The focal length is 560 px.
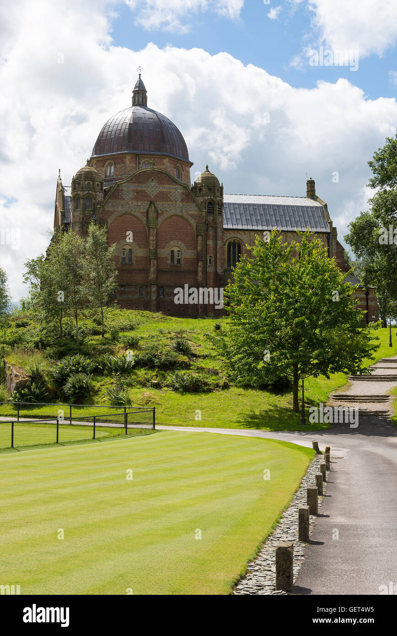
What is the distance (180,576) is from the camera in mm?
7188

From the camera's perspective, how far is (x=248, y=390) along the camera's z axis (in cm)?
4009

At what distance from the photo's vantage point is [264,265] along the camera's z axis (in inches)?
1490

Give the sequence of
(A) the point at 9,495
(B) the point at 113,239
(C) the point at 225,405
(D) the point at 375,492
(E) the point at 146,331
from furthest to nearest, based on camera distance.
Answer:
(B) the point at 113,239, (E) the point at 146,331, (C) the point at 225,405, (D) the point at 375,492, (A) the point at 9,495

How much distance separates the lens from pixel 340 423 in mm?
34688

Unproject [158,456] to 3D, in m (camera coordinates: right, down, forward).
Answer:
(-1.34, 4.67, 18.81)

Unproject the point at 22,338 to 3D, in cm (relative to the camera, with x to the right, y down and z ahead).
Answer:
(-1418, 164, 4500)

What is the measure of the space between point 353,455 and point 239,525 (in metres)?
14.5

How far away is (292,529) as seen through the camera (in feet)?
35.3

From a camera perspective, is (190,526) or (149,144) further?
(149,144)

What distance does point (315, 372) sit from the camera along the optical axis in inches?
1414

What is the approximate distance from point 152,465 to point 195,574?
31.3ft

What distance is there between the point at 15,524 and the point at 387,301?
41689 mm

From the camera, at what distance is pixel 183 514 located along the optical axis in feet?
34.1

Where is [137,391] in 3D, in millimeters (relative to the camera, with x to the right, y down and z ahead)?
(-4126, 5010, 37812)

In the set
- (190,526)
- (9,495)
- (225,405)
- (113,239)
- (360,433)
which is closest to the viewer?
(190,526)

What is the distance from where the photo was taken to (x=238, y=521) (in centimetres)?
1030

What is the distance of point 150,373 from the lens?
40656mm

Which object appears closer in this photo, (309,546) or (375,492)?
(309,546)

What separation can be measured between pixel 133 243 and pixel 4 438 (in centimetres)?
4248

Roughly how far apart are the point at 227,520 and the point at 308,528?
1465mm

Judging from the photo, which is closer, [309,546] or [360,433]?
[309,546]
